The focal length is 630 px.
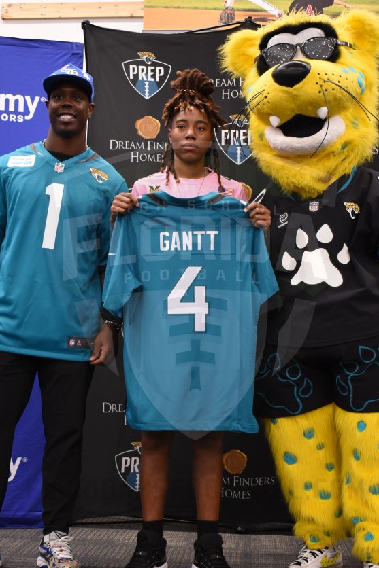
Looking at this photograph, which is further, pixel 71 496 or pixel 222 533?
pixel 222 533

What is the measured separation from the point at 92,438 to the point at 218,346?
39.5 inches

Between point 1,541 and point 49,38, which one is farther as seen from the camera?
point 49,38

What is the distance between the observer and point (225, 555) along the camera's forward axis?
219 centimetres

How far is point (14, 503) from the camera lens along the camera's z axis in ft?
8.36

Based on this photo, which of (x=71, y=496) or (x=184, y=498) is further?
(x=184, y=498)

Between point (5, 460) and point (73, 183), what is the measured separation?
0.89m

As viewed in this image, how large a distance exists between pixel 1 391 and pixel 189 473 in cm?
99

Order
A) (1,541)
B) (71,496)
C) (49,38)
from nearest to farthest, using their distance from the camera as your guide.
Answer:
(71,496), (1,541), (49,38)

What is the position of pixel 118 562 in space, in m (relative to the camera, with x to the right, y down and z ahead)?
(-0.23, 0.91, 2.04)

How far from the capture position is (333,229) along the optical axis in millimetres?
1952

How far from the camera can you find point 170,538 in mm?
2370

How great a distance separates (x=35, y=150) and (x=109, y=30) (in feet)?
2.99

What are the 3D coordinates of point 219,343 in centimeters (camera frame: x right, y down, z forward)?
(9, 18, 187)

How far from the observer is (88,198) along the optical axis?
2036 millimetres

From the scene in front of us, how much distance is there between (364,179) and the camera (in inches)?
78.8

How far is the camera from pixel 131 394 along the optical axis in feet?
6.24

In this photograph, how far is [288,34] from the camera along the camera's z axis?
2.11 m

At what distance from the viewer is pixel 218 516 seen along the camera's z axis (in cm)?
191

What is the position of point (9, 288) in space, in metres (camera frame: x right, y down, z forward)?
(-0.55, 0.01, 1.95)

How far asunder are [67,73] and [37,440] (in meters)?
1.45

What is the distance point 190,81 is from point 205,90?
0.06 m

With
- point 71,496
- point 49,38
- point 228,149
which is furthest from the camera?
point 49,38
